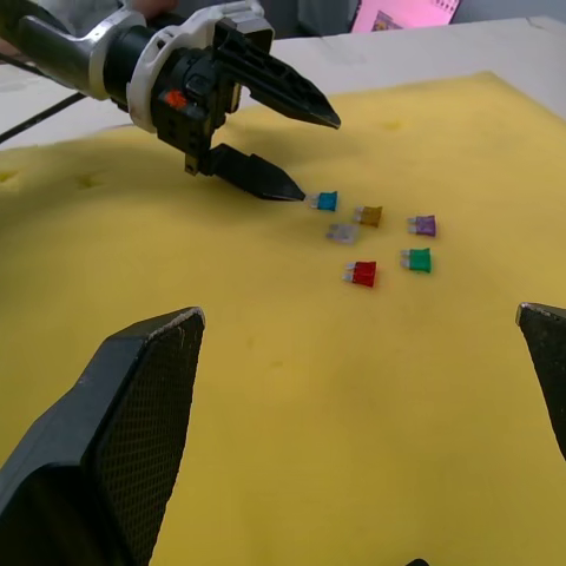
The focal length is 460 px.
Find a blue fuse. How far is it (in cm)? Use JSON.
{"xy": [324, 201], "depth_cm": 32.7}
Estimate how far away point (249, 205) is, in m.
0.320
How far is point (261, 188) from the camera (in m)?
0.325
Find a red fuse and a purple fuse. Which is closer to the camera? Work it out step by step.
Red fuse: at (361, 271), depth ≈ 28.1 cm
Purple fuse: at (421, 224), depth ≈ 31.6 cm
Compare the depths: 28.1 < 31.6
Closer: red fuse
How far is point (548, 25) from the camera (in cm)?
72.3
